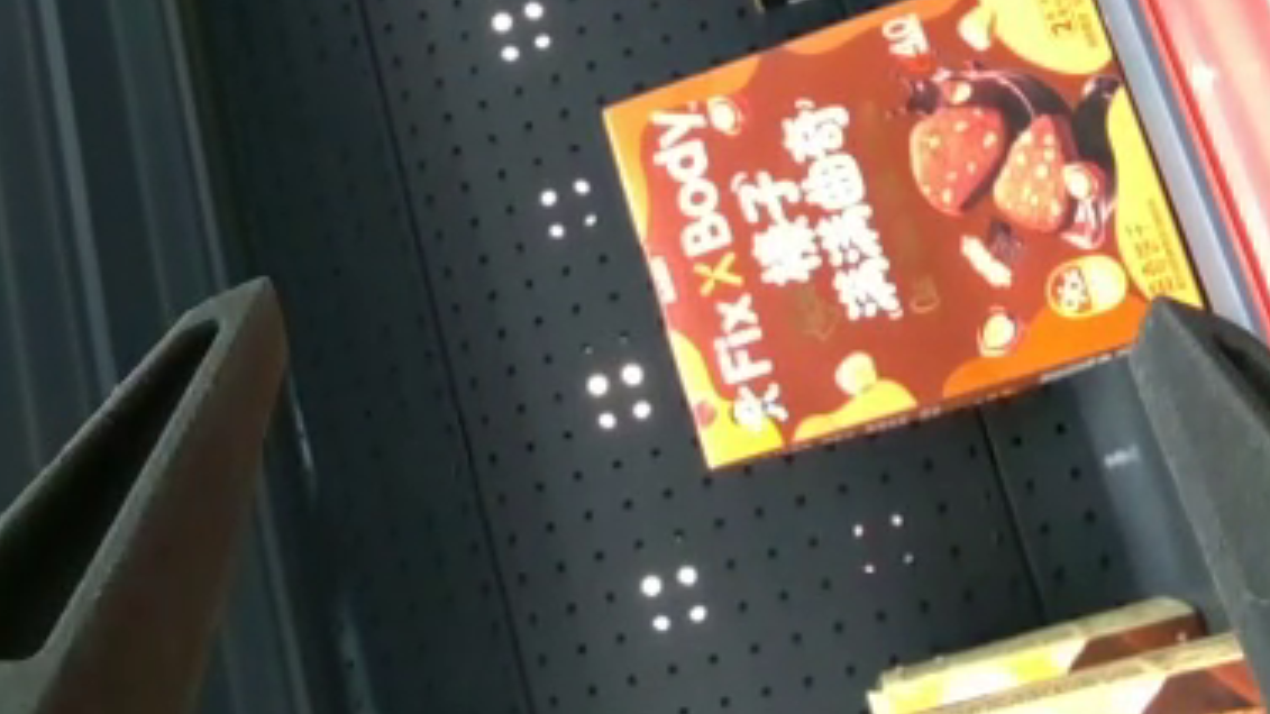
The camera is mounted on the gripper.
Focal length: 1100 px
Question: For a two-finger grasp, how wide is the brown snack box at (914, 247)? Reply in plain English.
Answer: Approximately 0.168 m.

